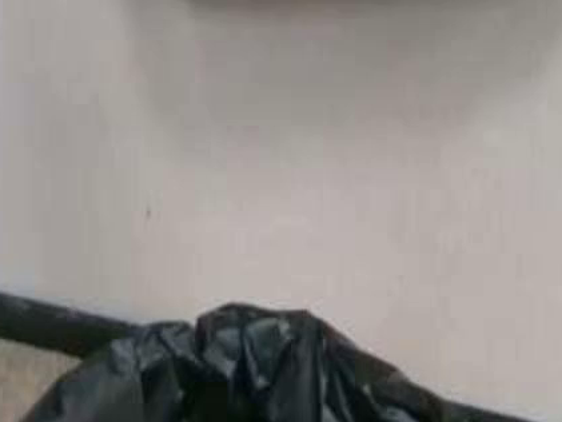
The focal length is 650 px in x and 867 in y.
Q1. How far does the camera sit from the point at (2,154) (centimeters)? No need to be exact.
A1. It's about 68 centimeters away.

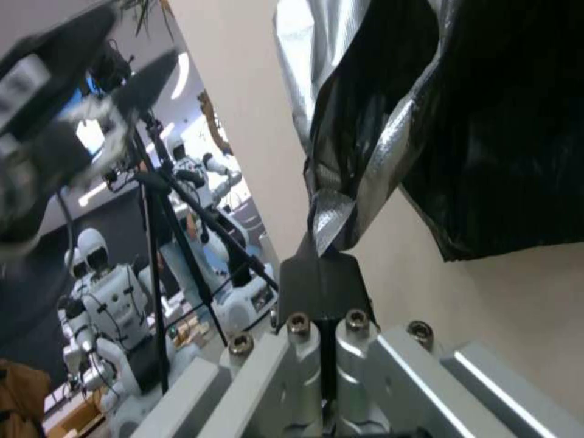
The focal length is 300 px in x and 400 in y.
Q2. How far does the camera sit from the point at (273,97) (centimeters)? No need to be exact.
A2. It's about 57 centimeters away.

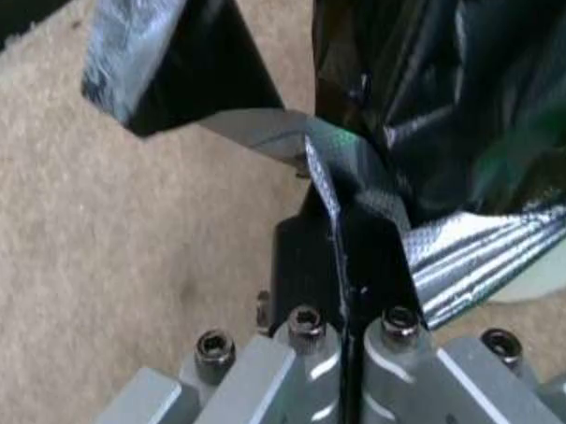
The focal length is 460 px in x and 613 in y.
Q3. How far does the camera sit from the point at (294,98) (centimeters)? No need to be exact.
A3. It's about 41 centimeters away.

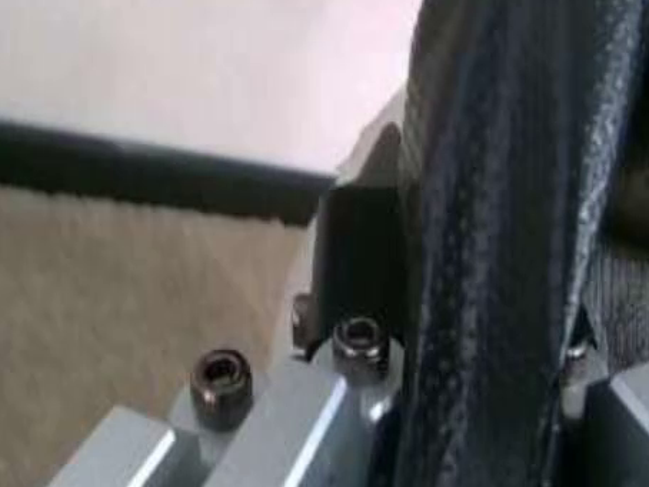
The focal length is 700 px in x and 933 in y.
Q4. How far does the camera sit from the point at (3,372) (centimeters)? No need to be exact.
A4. It's about 48 centimeters away.

